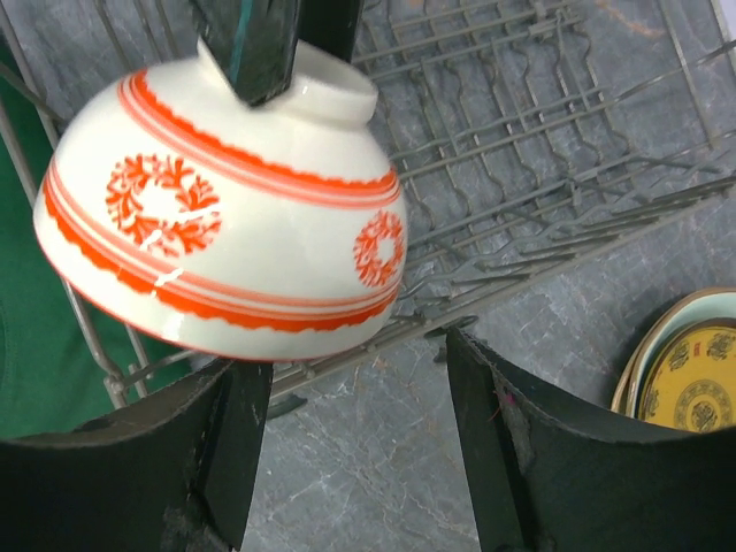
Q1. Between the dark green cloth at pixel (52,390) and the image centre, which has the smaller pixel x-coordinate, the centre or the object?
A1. The object

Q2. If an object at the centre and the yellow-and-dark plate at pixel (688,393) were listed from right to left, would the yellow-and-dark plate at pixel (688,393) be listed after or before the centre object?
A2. Before

